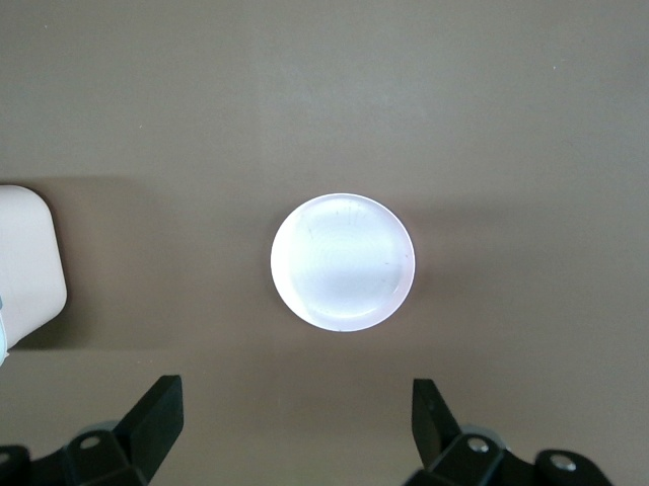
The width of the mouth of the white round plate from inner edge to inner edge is 0.171 meters.
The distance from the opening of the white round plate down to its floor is 0.011 meters.
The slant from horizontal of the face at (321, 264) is 1°.
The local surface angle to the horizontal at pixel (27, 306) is 79°.
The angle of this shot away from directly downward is 14°.
